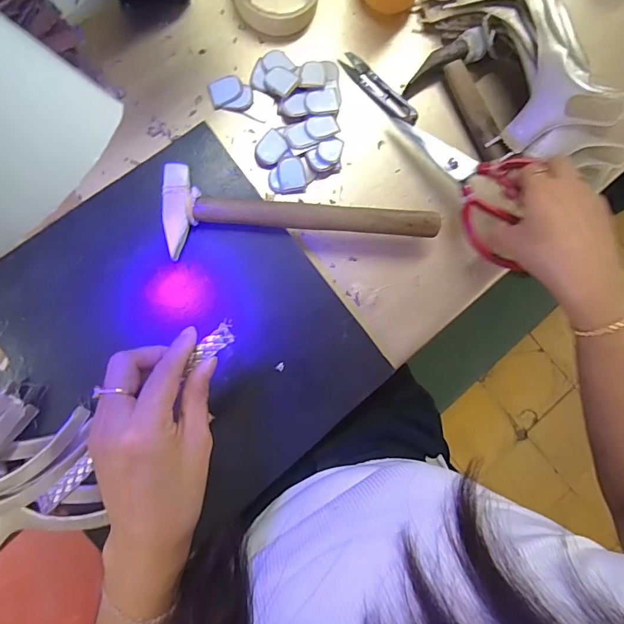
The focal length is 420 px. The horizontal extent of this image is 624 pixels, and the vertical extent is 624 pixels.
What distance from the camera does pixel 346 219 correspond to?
38.8 cm

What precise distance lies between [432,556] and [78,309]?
0.34 meters

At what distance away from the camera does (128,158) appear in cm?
39.8

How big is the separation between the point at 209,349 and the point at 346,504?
135mm

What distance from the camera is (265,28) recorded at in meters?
0.42

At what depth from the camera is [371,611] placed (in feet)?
0.67

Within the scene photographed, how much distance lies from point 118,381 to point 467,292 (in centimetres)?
34.2

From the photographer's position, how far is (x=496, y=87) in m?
0.45

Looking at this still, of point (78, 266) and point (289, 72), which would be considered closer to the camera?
point (78, 266)

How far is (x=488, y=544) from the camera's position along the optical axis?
0.697 ft

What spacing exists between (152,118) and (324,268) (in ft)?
0.74

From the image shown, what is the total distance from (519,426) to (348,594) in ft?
3.78

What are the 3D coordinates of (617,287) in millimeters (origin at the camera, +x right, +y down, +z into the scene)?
(216, -18, 311)

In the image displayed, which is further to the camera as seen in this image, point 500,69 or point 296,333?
point 500,69

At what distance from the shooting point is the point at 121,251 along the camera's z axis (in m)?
0.38

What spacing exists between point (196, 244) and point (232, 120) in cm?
13.6

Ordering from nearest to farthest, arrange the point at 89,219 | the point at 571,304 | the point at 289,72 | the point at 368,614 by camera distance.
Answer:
the point at 368,614 < the point at 571,304 < the point at 89,219 < the point at 289,72

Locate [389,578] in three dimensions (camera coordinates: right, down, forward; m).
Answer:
(0.037, 0.131, 0.212)

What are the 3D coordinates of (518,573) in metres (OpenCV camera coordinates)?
(0.093, 0.118, 0.198)

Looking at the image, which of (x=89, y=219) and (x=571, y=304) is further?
(x=89, y=219)

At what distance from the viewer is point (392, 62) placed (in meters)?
0.45

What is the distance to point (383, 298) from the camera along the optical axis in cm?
42.8

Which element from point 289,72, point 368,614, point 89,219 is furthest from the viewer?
point 289,72
